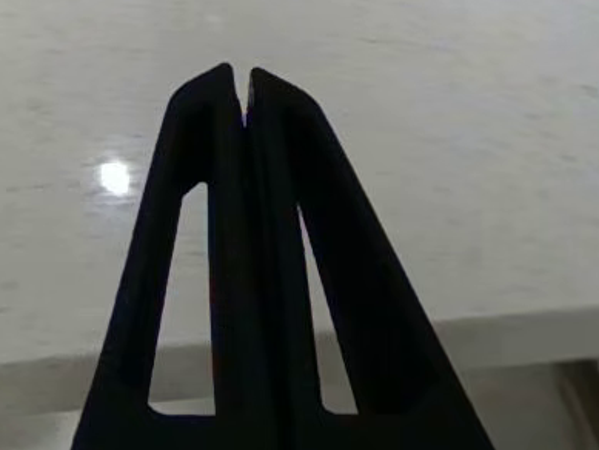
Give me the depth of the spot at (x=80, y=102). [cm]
43.8 cm
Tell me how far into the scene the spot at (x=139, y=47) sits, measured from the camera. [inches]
18.4 in
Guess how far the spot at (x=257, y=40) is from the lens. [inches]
19.0 in
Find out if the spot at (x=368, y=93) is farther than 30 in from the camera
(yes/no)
no
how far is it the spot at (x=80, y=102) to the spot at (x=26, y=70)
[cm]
3.3 cm
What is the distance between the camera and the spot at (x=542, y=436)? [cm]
142.8 cm
